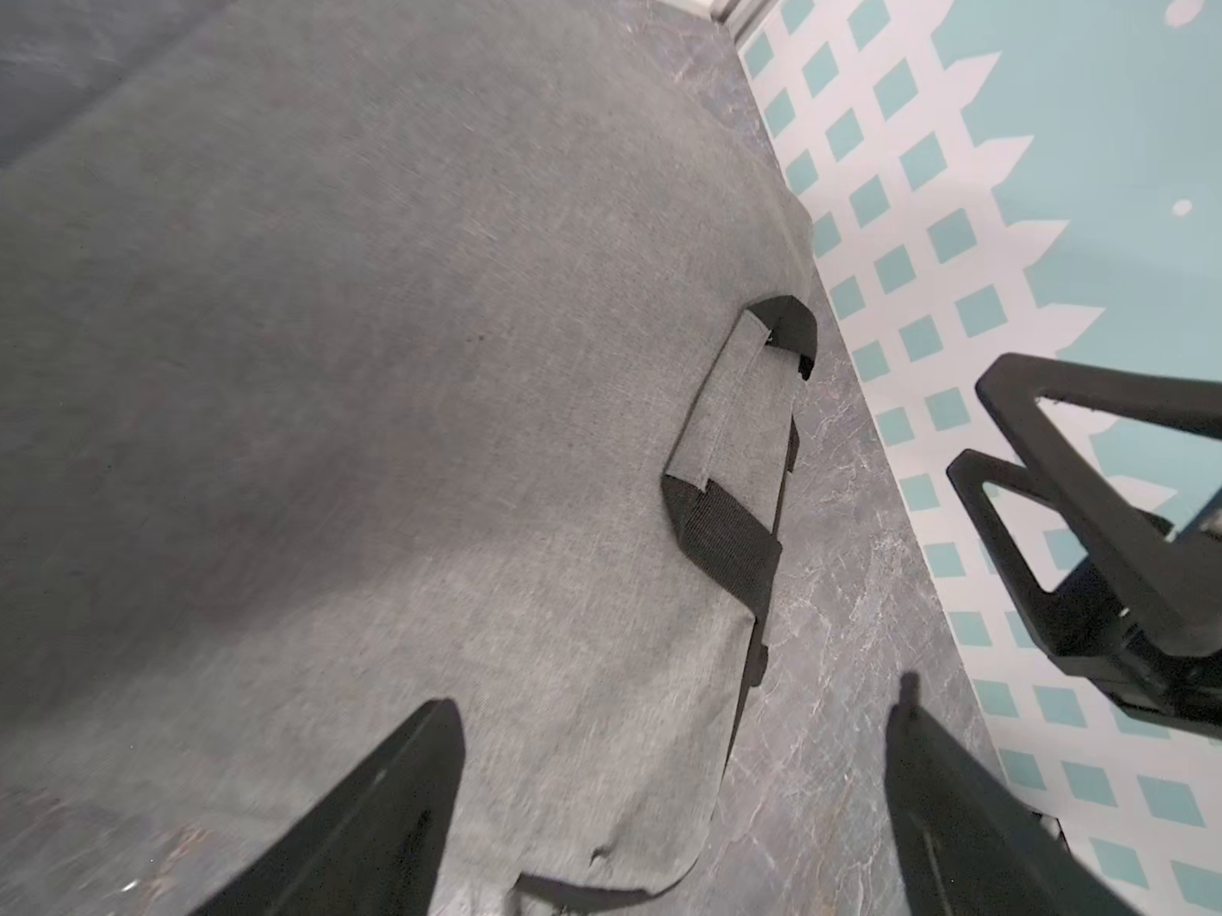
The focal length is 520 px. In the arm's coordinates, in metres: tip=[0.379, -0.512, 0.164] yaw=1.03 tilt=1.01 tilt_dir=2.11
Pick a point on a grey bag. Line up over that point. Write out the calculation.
Grey bag: at (328, 325)
Going straight down, the gripper lands at: (474, 700)
Error right in the image ~ -0.065 m
Error up in the image ~ 0.110 m
Image right, in the arm's axes = (cos(yaw), sin(yaw)) = (cos(1.03), sin(1.03)) = (0.515, 0.857)
Image up, in the arm's axes = (-sin(yaw), cos(yaw)) = (-0.857, 0.515)
Move = error right * image right + error up * image up = -0.065 * (0.515, 0.857) + 0.110 * (-0.857, 0.515) = (-0.128, 0.001) m
Goal = tip + move = (0.379, -0.512) + (-0.128, 0.001) = (0.251, -0.511) m
Distance to move = sqrt((-0.128)**2 + 0.001**2) = 0.128 m
Lined up before moving (within 0.02 m)? 0.128 >= 0.02, so no
